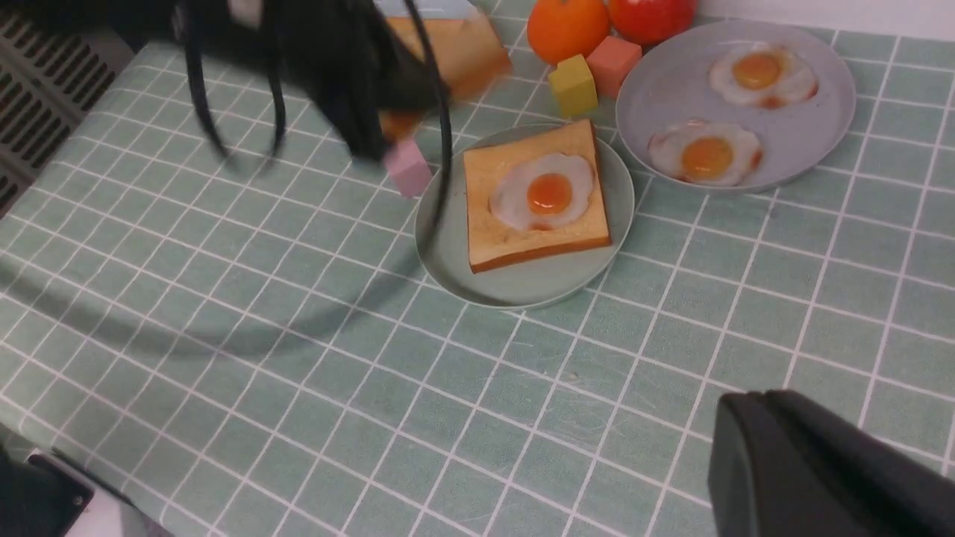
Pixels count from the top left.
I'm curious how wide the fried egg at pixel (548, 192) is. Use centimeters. Approx. 8.3 centimeters.
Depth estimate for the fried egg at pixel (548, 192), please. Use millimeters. Approx. 561 millimeters.
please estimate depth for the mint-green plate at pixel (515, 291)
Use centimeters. Approx. 55.9 centimeters.
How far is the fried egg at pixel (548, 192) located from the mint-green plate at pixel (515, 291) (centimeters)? Approx. 8.8 centimeters.
